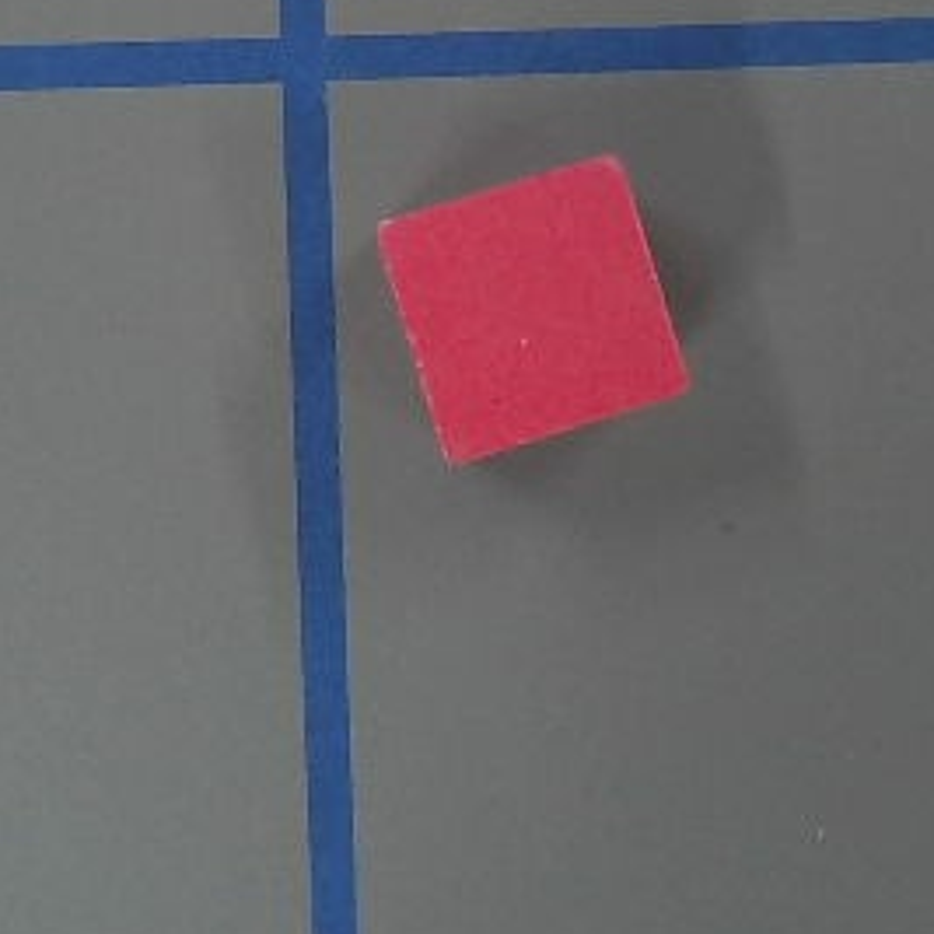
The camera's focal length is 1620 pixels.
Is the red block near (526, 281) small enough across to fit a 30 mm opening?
No.
